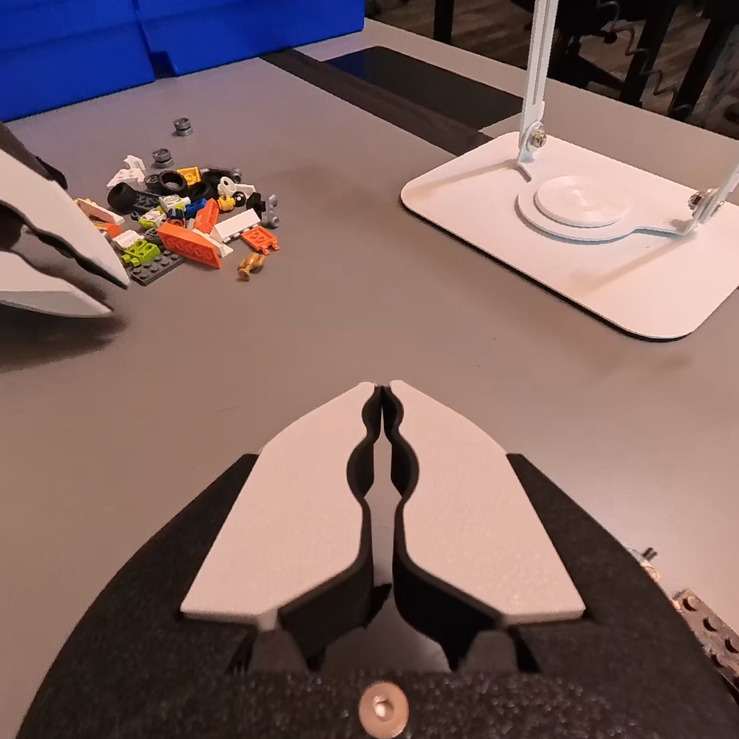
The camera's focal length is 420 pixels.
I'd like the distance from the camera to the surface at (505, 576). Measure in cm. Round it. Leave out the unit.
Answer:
6
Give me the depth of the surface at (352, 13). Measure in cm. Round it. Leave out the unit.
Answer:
61
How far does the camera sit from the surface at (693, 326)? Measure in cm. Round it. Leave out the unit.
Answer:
23
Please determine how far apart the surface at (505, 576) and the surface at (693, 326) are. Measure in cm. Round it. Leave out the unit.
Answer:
24
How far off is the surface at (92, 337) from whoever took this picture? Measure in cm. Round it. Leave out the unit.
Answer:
26
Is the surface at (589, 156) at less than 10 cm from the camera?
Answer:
no
